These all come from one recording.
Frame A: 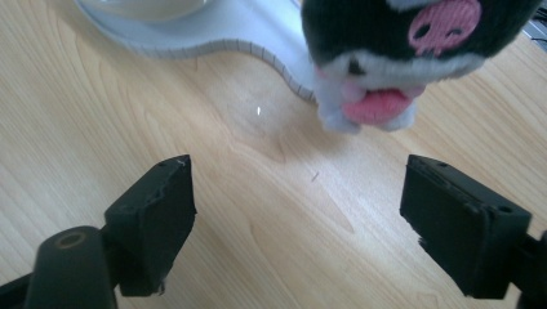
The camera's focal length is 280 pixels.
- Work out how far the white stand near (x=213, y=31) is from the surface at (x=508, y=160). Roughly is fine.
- 25 centimeters
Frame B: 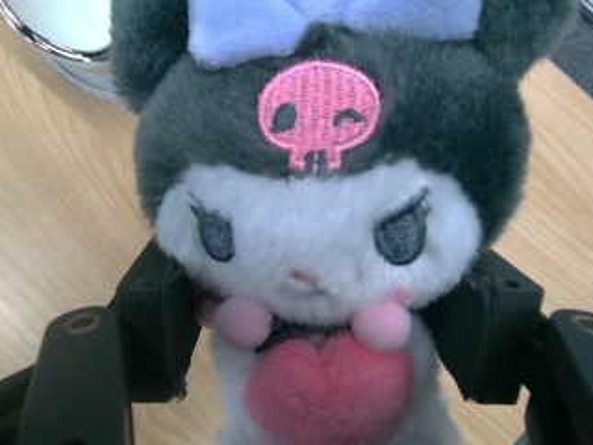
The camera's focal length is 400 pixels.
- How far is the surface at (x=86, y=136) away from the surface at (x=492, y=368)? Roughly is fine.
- 28 centimeters
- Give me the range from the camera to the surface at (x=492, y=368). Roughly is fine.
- 8 centimeters
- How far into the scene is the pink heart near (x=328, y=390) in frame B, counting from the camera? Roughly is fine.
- 7 centimeters
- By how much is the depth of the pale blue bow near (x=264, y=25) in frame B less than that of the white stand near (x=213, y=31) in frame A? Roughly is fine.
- 15 centimeters
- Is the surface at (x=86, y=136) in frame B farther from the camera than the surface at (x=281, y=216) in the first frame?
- yep
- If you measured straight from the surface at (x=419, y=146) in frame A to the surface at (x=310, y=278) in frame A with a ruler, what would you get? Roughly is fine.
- 13 centimeters
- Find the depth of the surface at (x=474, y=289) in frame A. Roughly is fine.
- 7 centimeters
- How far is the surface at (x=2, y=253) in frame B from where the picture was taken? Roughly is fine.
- 26 centimeters
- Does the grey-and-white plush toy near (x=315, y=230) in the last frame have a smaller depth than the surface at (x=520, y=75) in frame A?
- yep
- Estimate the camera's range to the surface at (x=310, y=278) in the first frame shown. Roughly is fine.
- 20 centimeters
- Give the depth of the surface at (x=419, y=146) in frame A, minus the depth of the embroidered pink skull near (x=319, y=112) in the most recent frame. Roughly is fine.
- 15 centimeters
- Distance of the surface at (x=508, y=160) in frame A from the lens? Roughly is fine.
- 22 centimeters
